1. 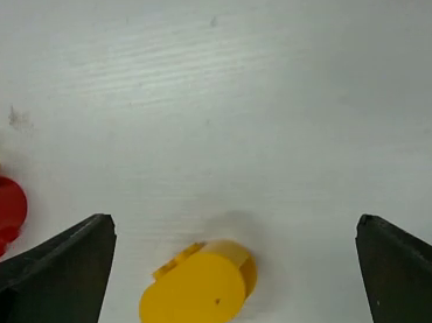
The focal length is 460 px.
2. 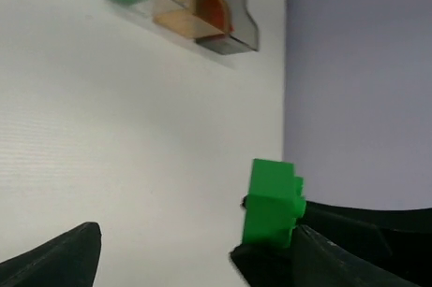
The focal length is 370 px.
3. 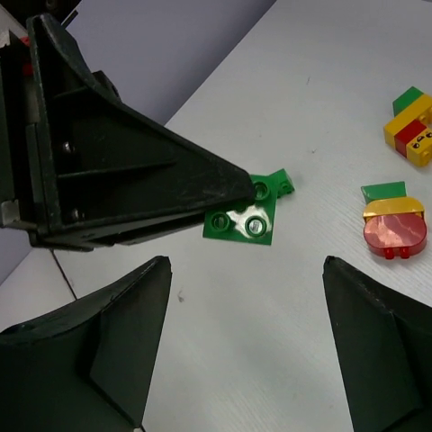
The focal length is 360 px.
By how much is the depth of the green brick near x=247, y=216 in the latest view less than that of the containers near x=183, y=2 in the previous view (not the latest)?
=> 0.261 m.
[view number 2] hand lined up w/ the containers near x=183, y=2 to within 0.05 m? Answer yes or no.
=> No.
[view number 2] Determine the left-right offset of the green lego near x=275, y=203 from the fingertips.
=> 0.032 m right.
